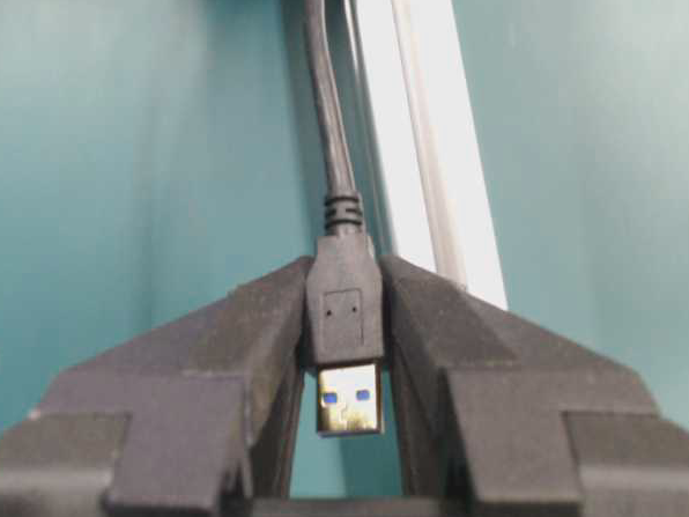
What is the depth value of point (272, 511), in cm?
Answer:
7.2 centimetres
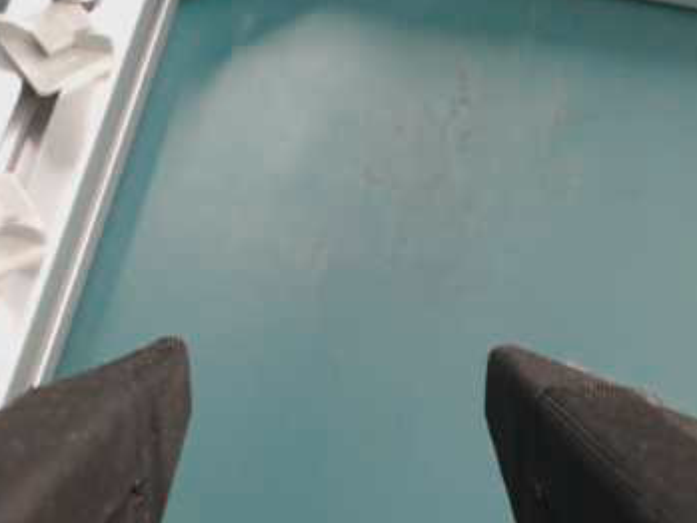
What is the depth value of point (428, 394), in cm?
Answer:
27.7 centimetres
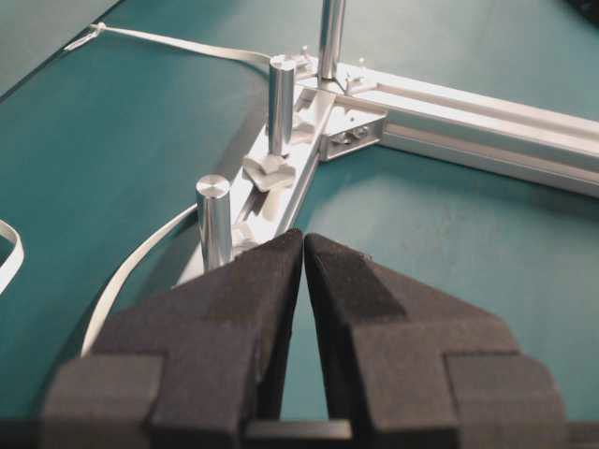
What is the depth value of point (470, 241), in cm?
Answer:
30.7 centimetres
